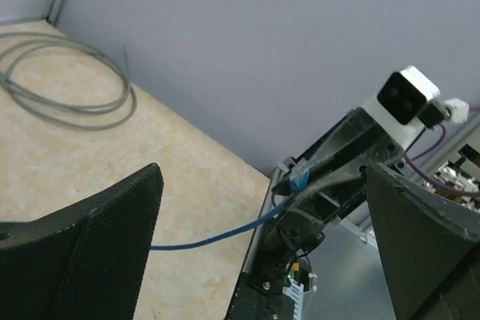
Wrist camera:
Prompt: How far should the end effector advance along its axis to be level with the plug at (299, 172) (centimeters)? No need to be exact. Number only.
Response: 6

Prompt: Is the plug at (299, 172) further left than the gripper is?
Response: No.

